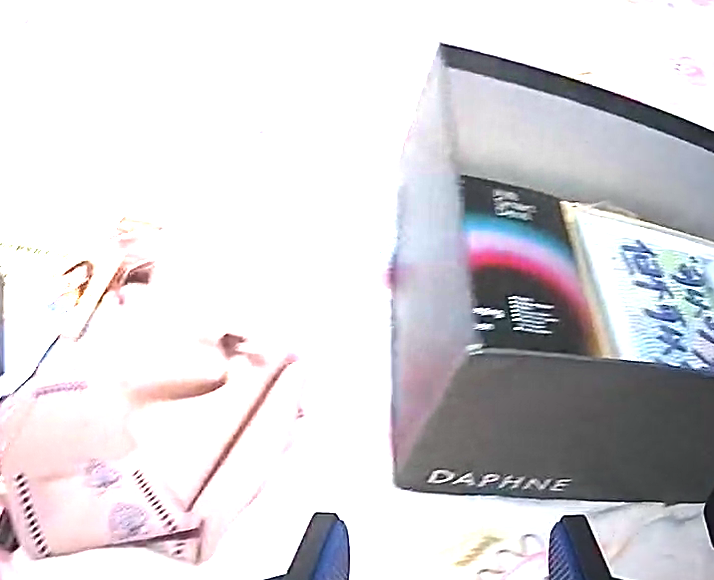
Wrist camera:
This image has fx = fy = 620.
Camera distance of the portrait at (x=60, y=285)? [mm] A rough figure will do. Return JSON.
{"estimate_mm": 279}

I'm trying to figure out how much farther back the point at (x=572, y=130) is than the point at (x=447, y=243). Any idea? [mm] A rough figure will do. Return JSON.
{"estimate_mm": 138}

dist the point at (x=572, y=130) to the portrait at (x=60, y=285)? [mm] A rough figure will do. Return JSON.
{"estimate_mm": 329}

